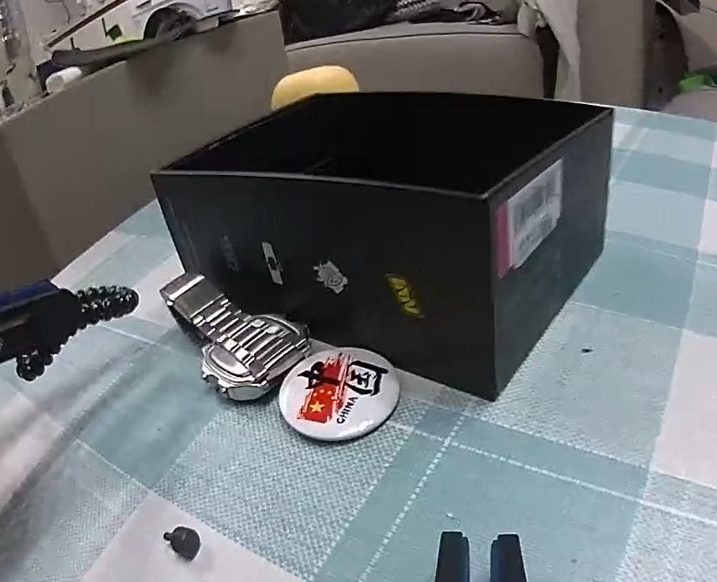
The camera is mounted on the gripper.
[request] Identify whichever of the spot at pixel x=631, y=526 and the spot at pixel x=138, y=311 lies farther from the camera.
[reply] The spot at pixel x=138, y=311
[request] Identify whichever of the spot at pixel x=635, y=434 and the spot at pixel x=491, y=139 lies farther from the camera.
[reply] The spot at pixel x=491, y=139
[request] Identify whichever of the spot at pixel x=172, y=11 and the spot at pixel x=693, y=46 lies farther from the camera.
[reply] The spot at pixel x=172, y=11
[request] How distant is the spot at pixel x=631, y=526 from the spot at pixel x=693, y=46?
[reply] Roughly 195.6 cm
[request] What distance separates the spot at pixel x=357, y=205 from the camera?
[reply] Roughly 16.0 cm
